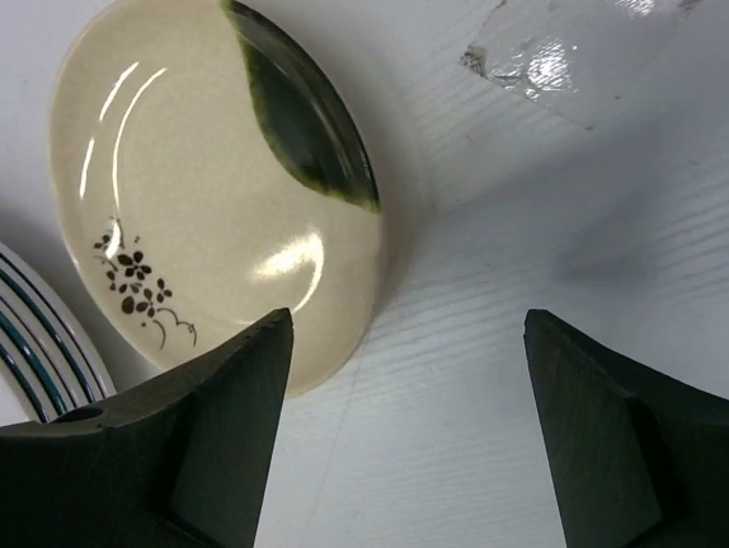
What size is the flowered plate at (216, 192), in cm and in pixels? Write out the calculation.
Physical size ≈ 15.3 cm
Edges: (118, 1), (311, 388)
Size in pixels = √((311 − 118)² + (388 − 1)²) = 432 px
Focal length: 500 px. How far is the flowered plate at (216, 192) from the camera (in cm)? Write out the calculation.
Distance from the camera = focal length × physical size ÷ size in pixels = 500 × 15.3 ÷ 432 = 17.7 cm
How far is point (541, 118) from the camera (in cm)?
14.7
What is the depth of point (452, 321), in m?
0.179
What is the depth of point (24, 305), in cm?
21.0
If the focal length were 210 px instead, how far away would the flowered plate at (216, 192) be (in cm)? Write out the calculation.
Distance from the camera = focal length × physical size ÷ size in pixels = 210 × 15.3 ÷ 432 = 7.4 cm
